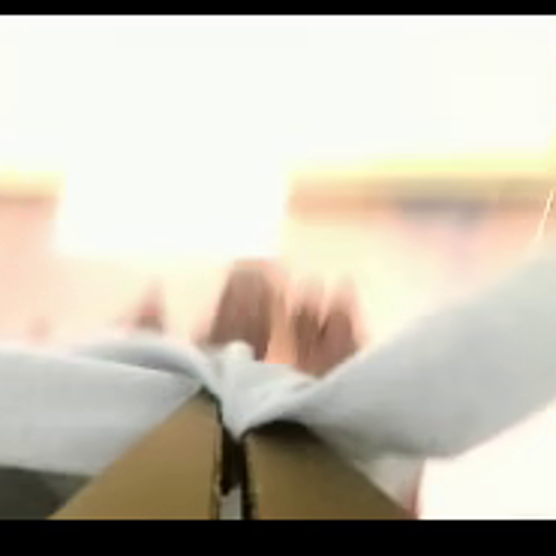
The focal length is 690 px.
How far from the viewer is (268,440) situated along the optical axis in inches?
5.92

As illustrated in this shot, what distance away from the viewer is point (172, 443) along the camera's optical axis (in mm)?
144

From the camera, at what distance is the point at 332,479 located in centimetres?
13.1

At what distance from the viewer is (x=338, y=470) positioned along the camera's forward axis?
134 mm

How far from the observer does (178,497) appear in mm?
124

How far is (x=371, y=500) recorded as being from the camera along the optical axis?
127 millimetres

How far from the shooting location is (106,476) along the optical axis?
0.413 ft

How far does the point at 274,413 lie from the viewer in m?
0.158

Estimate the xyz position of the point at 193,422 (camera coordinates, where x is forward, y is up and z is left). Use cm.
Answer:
(15.7, -3.3, 1.9)

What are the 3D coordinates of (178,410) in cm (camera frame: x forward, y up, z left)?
(16.3, -3.2, 2.4)

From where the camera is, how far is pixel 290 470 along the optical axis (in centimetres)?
13.4
